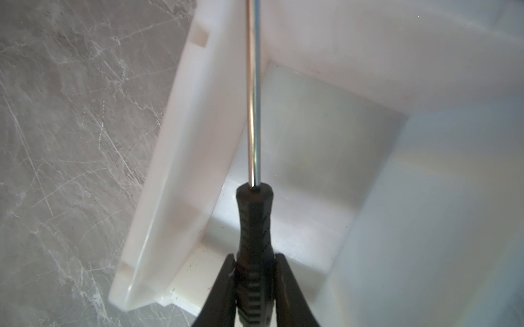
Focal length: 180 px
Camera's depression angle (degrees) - 79 deg
